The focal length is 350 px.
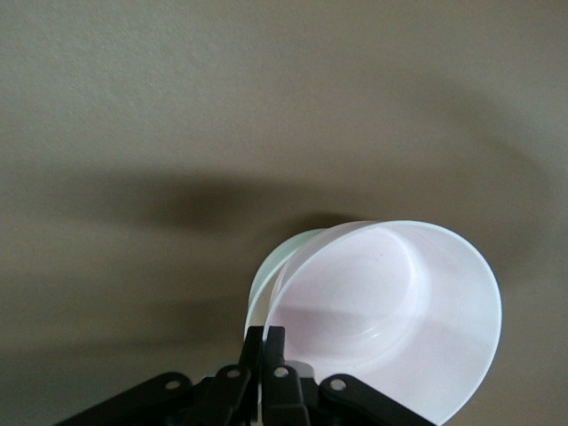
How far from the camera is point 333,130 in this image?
0.720 ft

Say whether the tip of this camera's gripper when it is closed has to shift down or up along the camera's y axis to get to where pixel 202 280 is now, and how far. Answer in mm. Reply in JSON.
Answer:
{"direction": "up", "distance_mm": 21}

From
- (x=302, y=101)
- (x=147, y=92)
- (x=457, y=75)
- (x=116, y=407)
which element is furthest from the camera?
(x=457, y=75)

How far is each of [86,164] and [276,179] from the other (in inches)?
4.21

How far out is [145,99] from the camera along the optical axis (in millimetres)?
184

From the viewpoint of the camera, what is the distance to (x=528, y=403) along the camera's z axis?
0.356 m

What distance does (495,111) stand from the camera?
0.824 feet

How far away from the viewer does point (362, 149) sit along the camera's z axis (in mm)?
229

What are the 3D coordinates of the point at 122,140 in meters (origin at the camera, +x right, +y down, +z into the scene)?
(-0.090, -0.041, 0.186)

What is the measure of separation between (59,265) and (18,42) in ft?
0.378

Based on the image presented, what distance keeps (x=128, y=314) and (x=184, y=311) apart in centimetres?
3.4

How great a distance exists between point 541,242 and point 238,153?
27.9 centimetres

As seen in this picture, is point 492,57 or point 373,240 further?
point 492,57

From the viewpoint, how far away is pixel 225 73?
0.631 ft

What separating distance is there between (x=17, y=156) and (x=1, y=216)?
33 millimetres

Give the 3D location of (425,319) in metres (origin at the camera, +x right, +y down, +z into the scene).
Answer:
(0.082, 0.061, 0.203)

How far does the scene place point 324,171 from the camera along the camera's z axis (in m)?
0.225

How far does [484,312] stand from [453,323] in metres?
0.019

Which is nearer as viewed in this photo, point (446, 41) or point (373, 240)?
point (373, 240)

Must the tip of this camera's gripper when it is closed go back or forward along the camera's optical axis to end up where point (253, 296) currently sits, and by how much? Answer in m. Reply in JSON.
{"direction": "forward", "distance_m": 0.048}

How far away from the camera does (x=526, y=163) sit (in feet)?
0.896

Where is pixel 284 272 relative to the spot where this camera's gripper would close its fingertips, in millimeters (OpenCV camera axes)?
(9, -35, 8)

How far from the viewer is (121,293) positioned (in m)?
0.208

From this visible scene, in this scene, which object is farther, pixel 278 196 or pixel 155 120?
pixel 278 196

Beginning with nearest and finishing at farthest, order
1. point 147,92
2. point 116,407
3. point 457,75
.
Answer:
1. point 116,407
2. point 147,92
3. point 457,75

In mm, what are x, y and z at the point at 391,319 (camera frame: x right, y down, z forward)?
(66, 64, 214)

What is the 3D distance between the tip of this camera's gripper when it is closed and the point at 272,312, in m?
0.030
